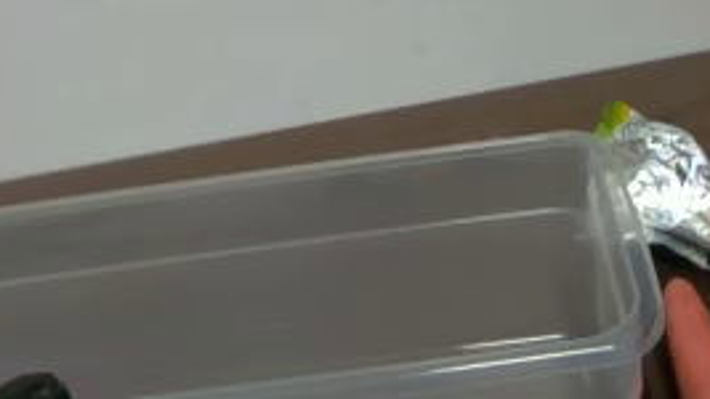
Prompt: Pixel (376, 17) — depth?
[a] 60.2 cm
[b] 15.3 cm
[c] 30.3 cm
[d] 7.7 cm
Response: a

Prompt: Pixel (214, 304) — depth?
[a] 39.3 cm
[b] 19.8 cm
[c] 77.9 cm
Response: a

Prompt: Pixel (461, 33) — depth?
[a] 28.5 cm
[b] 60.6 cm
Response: b

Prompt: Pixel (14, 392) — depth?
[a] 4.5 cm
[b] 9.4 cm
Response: b

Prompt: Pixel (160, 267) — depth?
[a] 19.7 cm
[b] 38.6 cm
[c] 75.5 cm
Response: b

